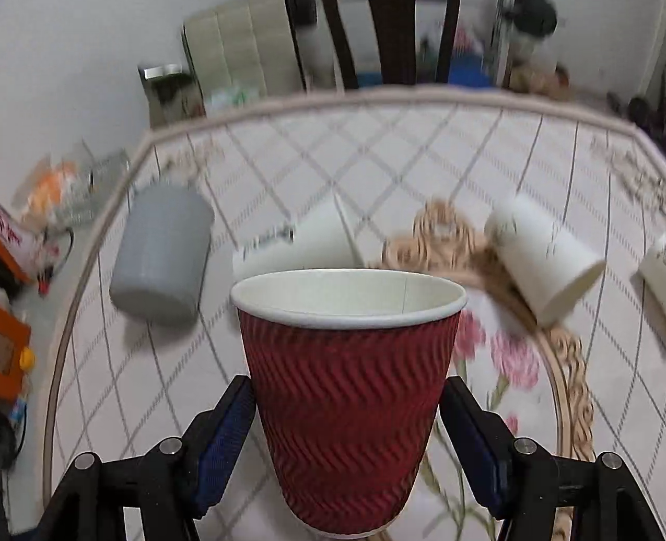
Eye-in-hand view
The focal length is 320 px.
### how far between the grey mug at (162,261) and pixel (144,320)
94 mm.

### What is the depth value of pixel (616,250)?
238 mm.

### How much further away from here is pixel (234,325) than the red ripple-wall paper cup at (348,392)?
175 mm.

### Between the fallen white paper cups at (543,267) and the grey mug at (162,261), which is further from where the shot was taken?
The grey mug.

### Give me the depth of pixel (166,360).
247 mm.

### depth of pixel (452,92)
402 mm.

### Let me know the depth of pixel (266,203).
324 mm.

